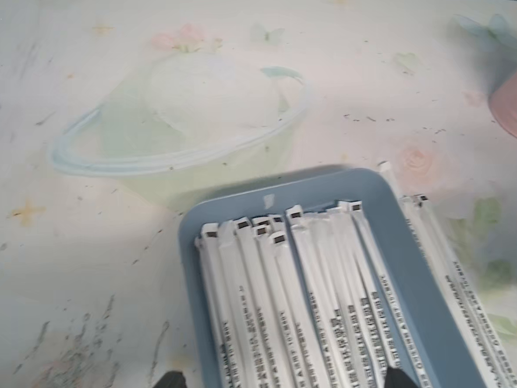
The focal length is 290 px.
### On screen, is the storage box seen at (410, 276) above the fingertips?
yes

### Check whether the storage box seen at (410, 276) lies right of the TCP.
yes

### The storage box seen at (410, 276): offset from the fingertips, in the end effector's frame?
right by 10.9 centimetres / down by 7.5 centimetres / forward by 13.7 centimetres

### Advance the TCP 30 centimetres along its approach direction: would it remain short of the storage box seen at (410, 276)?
no

